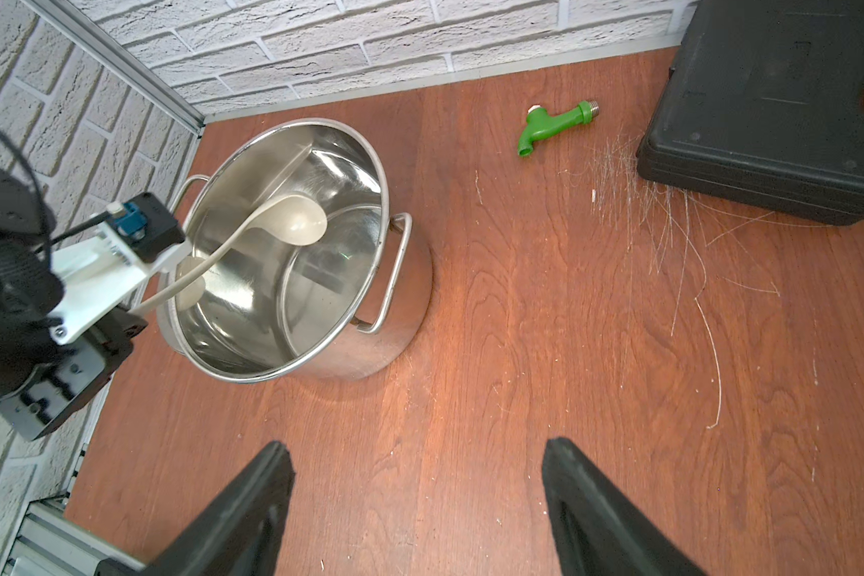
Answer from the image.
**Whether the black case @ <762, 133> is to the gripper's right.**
yes

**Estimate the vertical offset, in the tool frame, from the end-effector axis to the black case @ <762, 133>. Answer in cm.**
4.9 centimeters up

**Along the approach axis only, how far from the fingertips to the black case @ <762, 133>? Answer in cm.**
28.1 centimeters

